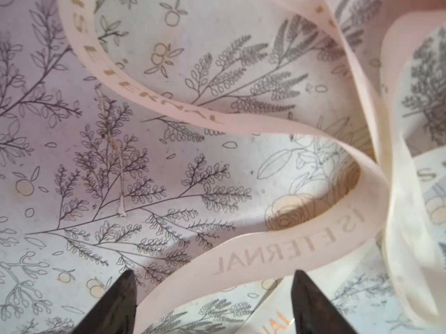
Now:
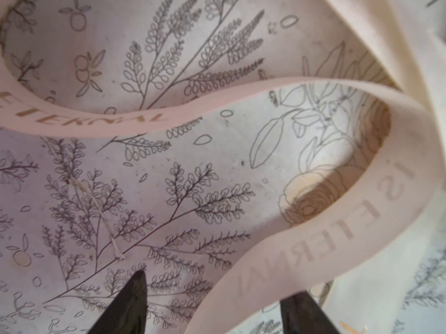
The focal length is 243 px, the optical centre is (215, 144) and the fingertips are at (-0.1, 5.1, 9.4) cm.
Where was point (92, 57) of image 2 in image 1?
[171, 49]
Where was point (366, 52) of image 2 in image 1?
[360, 129]
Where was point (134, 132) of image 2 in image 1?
[180, 119]
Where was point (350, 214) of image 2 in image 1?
[314, 234]
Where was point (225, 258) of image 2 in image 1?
[209, 240]
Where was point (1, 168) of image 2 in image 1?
[45, 102]
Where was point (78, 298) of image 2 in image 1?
[65, 238]
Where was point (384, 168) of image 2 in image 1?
[345, 209]
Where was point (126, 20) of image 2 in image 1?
[210, 35]
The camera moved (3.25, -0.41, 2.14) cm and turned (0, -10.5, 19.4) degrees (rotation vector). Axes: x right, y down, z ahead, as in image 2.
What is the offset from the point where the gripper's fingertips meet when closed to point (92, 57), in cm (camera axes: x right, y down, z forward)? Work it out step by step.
Same point in image 1: (171, 49)
Lens distortion: small
With the camera's turn undone = (171, 49) rotated by (0, 10.5, -19.4) degrees = (187, 64)
Shift in x = 187 − 92 = 95 px
Pixels from centre = 187 − 215 = -28 px
Depth = (focal length × move right − pixels from centre × move ahead) / shift = (243 × 3.25 − (-28) × 2.14) / 95 = (789.75 − (-59.92)) / 95 = 849.67 / 95 = 8.9 cm
Right of the camera ≈ -4.5 cm
Down from the camera ≈ -3.0 cm
Offset = (right, down, depth) − fingertips = (-4.5, -3.0, 8.9) − (-0.1, 5.1, 9.4) = (-4.4, -8.1, -0.5) cm
Between the fingers? no
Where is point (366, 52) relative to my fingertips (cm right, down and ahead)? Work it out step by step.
Same point in image 1: (360, 129)
Lens distortion: small
With the camera's turn undone = (360, 129) rotated by (0, 10.5, -19.4) degrees = (412, 65)
Shift in x = 412 − 366 = 46 px
Pixels from centre = 412 − 215 = 197 px
Depth = (focal length × move right − pixels from centre × move ahead) / shift = (243 × 3.25 − 197 × 2.14) / 46 = (789.75 − 421.58) / 46 = 368.17 / 46 = 8.0 cm
Right of the camera ≈ 5.0 cm
Down from the camera ≈ -2.8 cm
Offset = (right, down, depth) − fingertips = (5.0, -2.8, 8.0) − (-0.1, 5.1, 9.4) = (5.1, -7.9, -1.4) cm
Between the fingers? no
